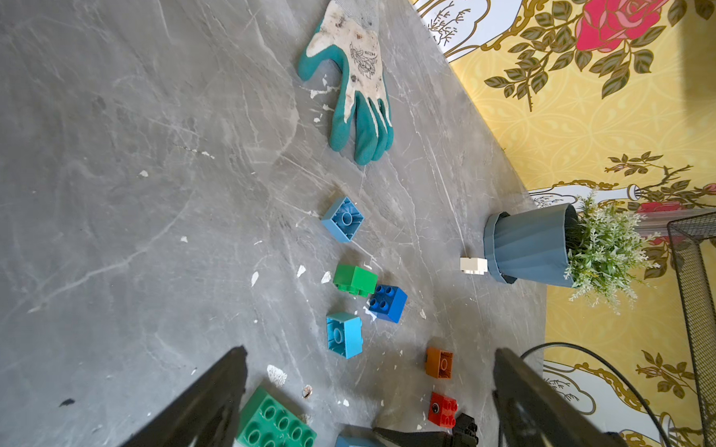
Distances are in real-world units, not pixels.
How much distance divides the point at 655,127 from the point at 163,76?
763 mm

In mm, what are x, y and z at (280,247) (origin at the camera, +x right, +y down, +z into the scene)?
(-71, 21, 248)

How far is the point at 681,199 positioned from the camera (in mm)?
589

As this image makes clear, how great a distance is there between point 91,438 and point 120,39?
239 millimetres

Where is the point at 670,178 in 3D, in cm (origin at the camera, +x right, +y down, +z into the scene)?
(68.0, -9.2, 55.3)

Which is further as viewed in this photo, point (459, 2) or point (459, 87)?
point (459, 87)

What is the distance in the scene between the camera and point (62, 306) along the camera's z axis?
16.2cm

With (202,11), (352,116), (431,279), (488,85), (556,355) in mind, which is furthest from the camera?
(556,355)

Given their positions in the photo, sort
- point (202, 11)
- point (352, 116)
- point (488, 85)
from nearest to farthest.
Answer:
point (202, 11) < point (352, 116) < point (488, 85)

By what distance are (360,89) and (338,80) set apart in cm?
3.0

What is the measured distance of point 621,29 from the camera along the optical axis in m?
0.38

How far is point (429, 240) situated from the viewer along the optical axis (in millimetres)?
394

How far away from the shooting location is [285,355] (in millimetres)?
245

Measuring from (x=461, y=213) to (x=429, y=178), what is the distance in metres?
0.10

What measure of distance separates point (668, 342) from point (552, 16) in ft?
2.24

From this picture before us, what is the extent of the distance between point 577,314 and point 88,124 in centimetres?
96.4

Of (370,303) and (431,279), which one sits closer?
(370,303)

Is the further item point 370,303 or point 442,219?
point 442,219

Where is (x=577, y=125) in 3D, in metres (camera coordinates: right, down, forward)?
(0.454, -0.190, 0.527)

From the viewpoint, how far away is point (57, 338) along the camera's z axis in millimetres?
160

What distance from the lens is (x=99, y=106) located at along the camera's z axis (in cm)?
17.6

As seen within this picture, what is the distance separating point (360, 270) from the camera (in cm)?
26.6

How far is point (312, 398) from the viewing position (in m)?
0.26
